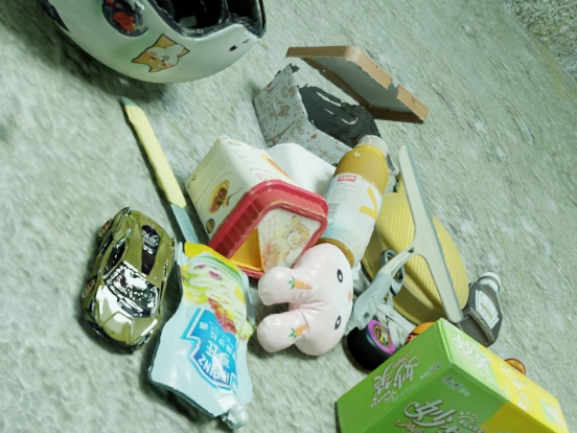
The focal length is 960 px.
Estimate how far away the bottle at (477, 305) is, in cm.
143.6
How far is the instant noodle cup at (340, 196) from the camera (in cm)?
119.4
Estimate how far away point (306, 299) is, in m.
0.98
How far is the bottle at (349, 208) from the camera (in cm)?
112.0
